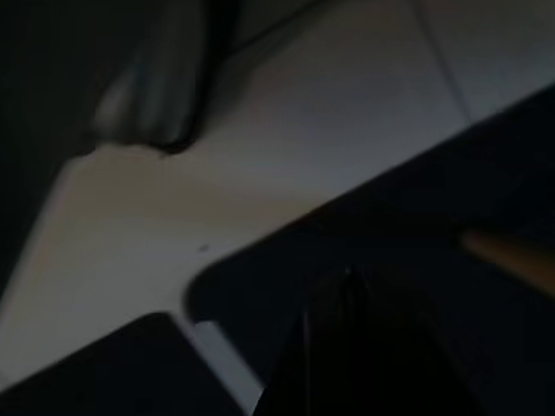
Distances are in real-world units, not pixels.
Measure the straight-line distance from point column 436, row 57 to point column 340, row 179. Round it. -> 0.15 meters
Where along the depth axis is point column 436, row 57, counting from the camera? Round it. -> 0.59 meters
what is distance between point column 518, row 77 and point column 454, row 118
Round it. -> 0.07 meters
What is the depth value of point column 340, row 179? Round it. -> 0.63 meters
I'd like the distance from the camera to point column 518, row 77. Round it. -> 0.59 meters
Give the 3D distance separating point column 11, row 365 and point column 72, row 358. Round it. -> 0.07 meters
